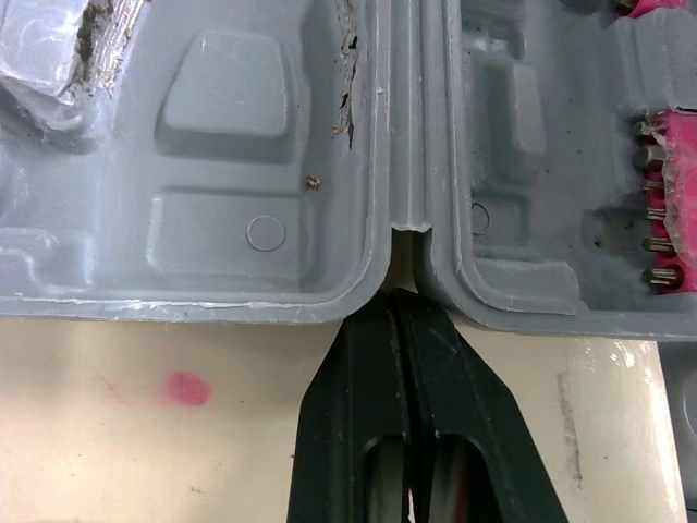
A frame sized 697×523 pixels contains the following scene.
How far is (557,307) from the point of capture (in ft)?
0.270

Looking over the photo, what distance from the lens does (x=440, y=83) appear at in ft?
0.275

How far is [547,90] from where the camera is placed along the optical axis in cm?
11.7

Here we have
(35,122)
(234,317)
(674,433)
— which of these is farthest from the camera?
(674,433)

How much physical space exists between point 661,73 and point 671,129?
1.5 cm

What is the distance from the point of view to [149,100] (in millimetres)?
98

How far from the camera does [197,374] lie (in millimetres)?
95

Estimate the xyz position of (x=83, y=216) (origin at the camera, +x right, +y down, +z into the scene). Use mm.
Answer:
(-58, -10, 92)

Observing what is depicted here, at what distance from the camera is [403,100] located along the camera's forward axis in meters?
0.082

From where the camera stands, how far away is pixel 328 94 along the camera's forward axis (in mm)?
99

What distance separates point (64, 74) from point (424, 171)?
75 mm

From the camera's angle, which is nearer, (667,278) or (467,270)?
(467,270)

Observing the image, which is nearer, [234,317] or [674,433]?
[234,317]

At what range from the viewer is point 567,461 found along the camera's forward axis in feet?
0.357

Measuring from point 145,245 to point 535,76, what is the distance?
0.109 m

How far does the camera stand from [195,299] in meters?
0.071

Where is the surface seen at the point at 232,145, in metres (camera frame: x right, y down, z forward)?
(-0.027, -0.027, 0.098)

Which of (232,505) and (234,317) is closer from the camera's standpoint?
(234,317)

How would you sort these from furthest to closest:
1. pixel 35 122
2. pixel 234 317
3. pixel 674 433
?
pixel 674 433
pixel 35 122
pixel 234 317

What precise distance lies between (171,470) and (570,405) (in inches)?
3.90

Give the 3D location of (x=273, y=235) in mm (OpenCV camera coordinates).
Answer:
(-17, -6, 95)

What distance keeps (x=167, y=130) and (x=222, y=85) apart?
0.055 feet

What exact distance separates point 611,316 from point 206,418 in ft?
0.294
